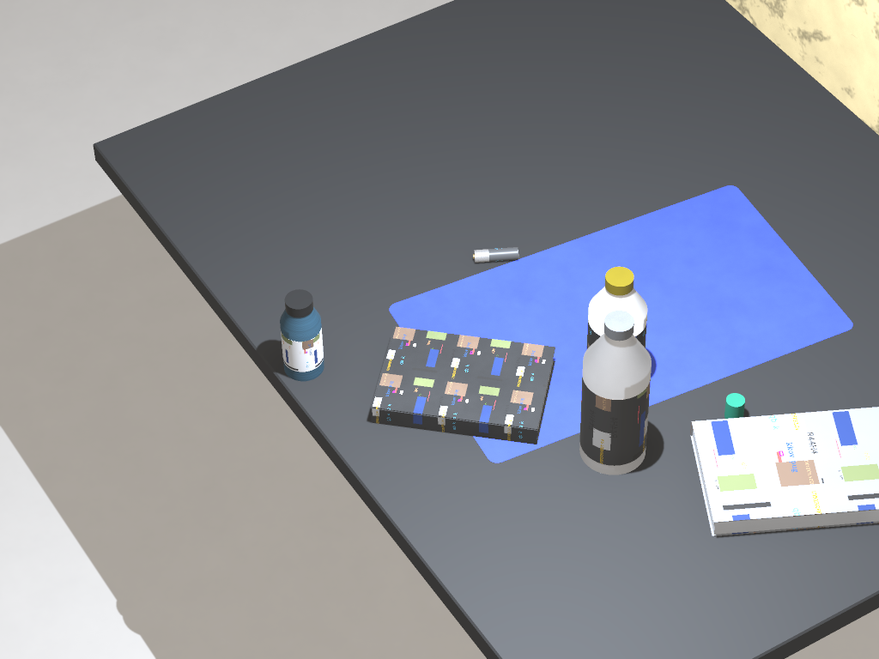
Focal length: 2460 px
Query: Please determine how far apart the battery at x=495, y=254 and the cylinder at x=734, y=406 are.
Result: 0.35 m
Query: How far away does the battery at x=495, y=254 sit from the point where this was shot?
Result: 2.79 m
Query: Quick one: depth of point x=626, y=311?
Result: 2.47 m
